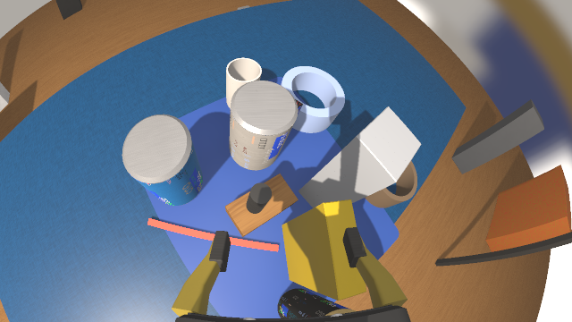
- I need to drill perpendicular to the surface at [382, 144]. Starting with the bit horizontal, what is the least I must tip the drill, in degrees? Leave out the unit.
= 90
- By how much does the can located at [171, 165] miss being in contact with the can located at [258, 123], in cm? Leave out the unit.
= 4.7
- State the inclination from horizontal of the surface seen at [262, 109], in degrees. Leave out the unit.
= 0
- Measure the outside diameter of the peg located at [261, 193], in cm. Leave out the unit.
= 2.1
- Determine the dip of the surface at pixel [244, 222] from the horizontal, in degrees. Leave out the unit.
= 0
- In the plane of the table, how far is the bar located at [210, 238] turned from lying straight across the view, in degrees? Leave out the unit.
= 7
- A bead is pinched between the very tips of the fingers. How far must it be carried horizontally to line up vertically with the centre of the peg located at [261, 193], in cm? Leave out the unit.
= 4.7
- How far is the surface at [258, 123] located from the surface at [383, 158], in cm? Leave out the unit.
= 12.3
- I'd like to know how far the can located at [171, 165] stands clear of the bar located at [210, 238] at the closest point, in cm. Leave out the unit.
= 2.4
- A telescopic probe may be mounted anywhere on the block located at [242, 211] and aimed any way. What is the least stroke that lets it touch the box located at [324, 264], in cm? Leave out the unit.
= 1.5
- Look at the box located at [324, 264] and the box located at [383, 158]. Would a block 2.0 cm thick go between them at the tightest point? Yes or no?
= Yes.
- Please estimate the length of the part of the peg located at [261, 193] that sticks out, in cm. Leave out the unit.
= 5.9
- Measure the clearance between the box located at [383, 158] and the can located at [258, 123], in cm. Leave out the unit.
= 5.4
